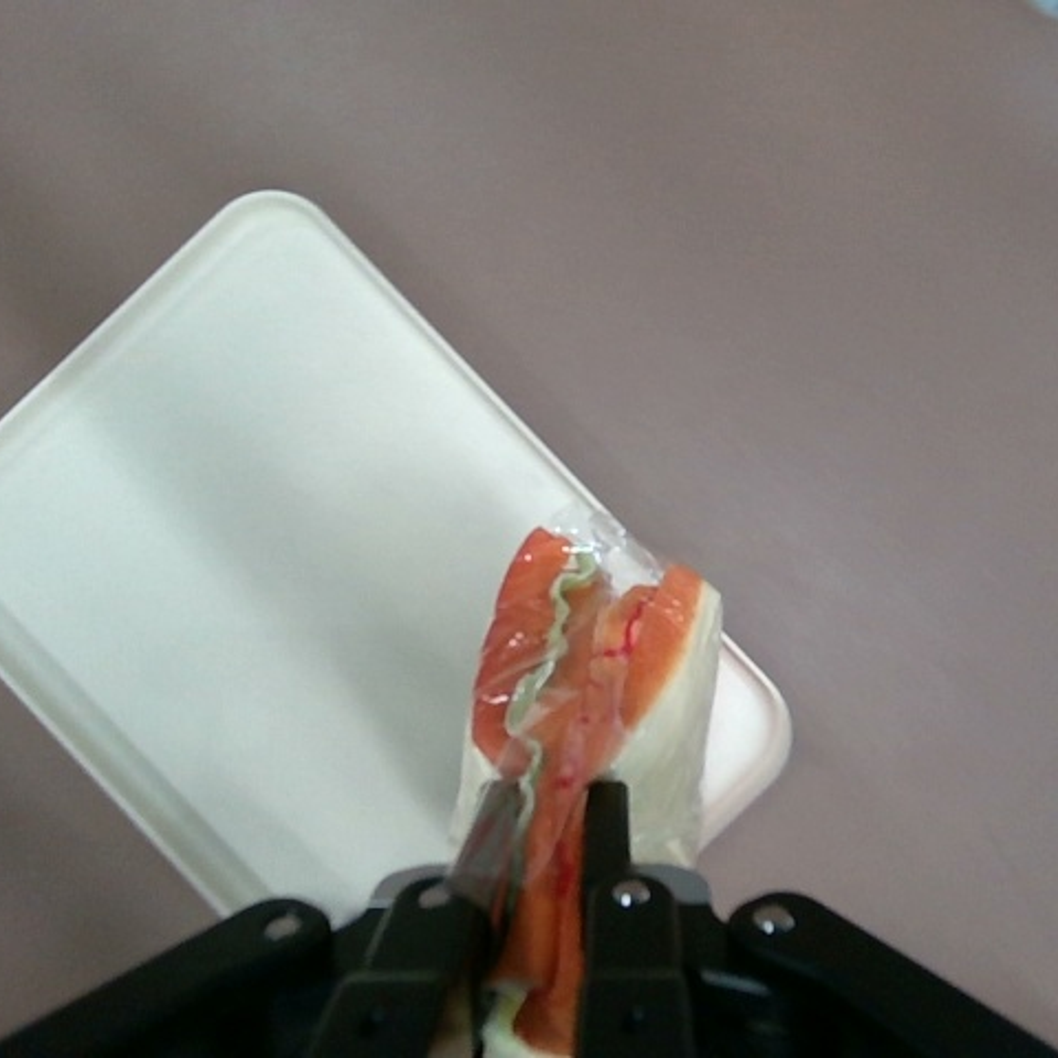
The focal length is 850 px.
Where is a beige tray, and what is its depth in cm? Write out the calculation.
Position in the image: (230, 574)
Edges: (87, 768), (486, 390)
Apparent size = sqrt((486 - 87)^2 + (768 - 390)^2) = 550 px
Physical size ≈ 27.0 cm
Distance from the camera = focal length * physical size / apparent size = 850 * 27.0 / 550 = 41.7 cm
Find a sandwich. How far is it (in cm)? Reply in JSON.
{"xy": [585, 704], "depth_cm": 16.7}
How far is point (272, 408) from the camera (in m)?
0.420
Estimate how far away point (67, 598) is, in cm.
41.6
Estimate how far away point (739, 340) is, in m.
0.424
